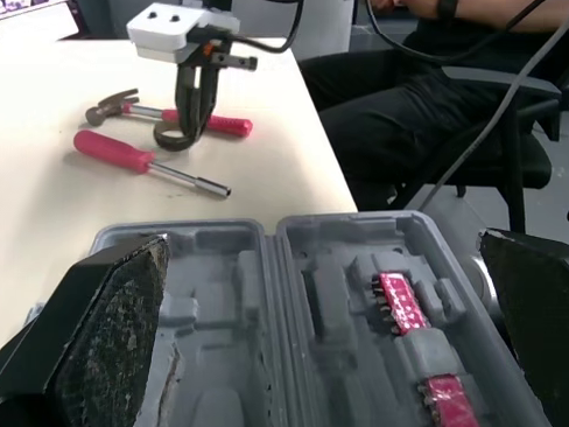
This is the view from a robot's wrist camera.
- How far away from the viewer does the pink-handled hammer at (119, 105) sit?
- Approximately 496 millimeters
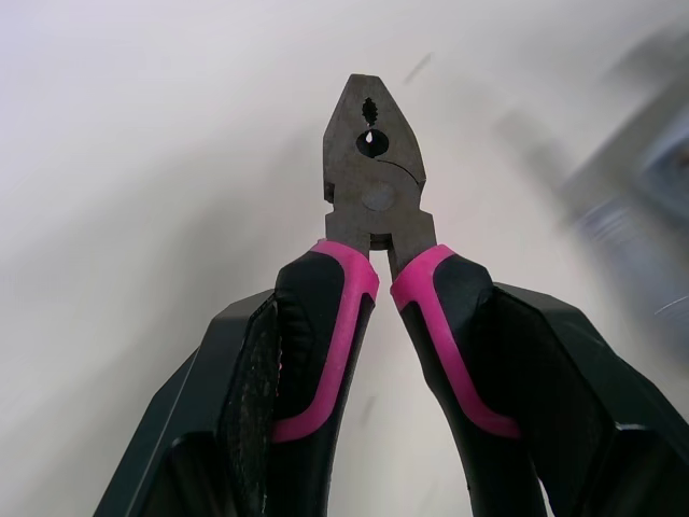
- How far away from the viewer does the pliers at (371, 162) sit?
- Approximately 119 millimeters
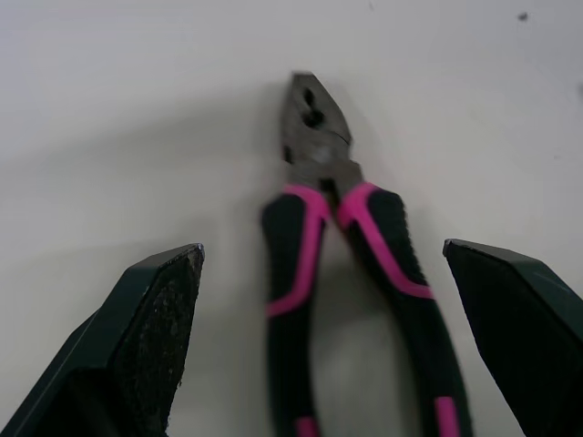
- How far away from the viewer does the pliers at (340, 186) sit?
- Approximately 119 millimeters
